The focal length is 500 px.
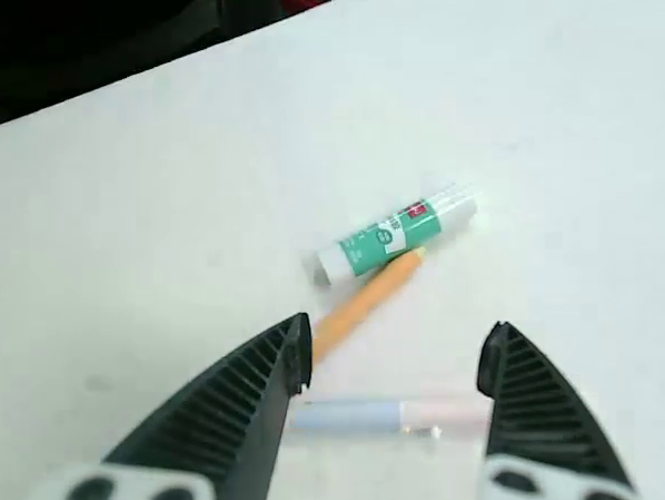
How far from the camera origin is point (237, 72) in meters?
0.338

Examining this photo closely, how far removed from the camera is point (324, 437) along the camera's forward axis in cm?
23.8

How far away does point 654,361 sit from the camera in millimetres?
234

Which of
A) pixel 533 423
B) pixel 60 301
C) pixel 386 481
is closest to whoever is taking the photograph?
pixel 533 423

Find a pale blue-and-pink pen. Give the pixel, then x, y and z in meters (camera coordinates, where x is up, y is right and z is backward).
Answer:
[386,414], at (-0.078, 0.025, -0.236)

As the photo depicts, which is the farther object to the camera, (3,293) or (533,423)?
(3,293)

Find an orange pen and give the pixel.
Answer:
[364,305]

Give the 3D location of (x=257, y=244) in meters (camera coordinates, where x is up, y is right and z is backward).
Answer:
(0.003, -0.042, -0.284)

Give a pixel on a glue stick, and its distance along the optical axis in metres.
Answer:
[395, 237], 0.260 metres

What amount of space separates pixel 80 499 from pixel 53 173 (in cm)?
29.7

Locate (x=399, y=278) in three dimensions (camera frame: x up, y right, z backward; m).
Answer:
(-0.015, 0.035, -0.262)

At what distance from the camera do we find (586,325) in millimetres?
245

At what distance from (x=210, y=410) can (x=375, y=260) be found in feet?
0.560

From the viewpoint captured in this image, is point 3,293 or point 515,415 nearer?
point 515,415

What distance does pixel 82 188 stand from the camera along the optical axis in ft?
1.028

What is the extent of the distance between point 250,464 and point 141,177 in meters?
0.256

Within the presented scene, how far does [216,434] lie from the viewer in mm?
89

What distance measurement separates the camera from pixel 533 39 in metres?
0.322

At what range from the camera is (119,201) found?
0.307 m

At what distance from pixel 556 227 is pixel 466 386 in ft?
0.327
